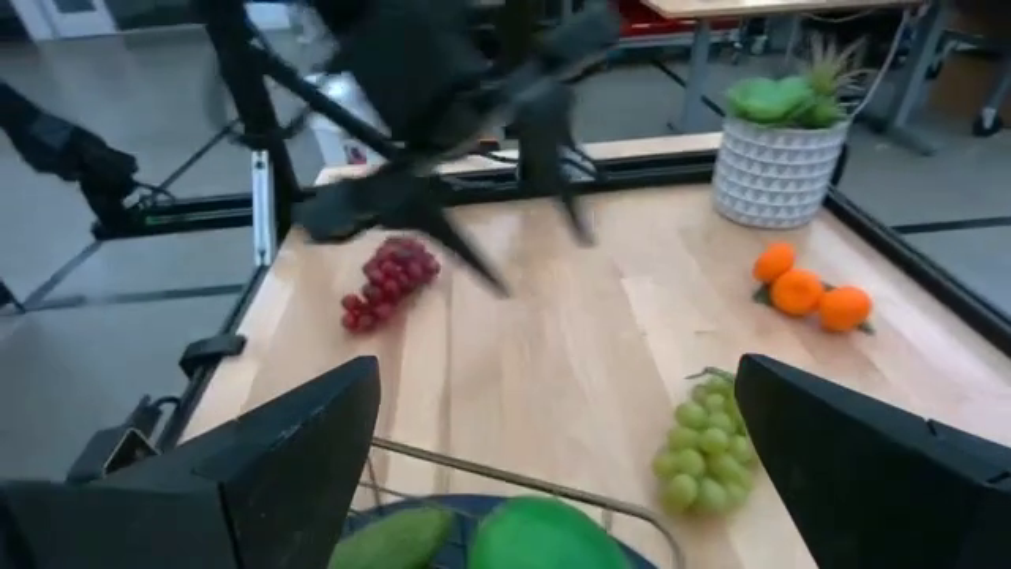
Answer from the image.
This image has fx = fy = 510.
Check whether the width of the produce located at (402,267) is under 100mm.
1) No
2) Yes
2)
How long do you think the produce located at (402,267) is?
1) 77mm
2) 125mm
2)
